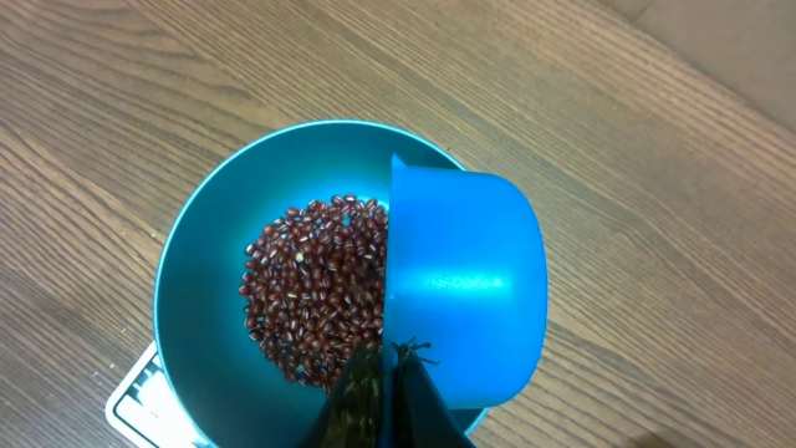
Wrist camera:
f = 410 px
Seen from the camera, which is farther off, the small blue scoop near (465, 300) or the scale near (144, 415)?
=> The scale lies farther out.
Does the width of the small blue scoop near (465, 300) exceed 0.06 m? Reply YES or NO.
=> NO
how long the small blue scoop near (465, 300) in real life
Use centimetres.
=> 7.0 cm, roughly.
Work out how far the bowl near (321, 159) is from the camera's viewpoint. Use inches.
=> The camera is 8.8 in from the bowl near (321, 159).
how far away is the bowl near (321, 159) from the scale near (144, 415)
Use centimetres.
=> Around 19.0 cm.
